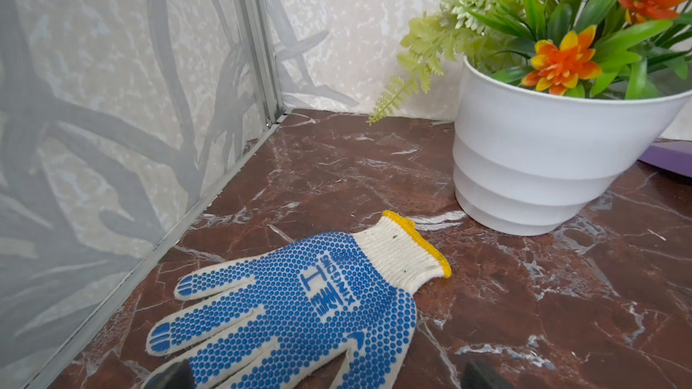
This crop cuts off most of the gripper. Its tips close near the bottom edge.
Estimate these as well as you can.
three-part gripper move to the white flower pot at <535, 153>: 0.13 m right, 0.04 m up, 0.11 m forward.
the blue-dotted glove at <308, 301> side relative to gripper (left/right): Left.
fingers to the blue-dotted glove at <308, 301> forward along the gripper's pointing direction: 0.10 m.
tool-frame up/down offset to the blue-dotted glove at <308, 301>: 0.06 m down.
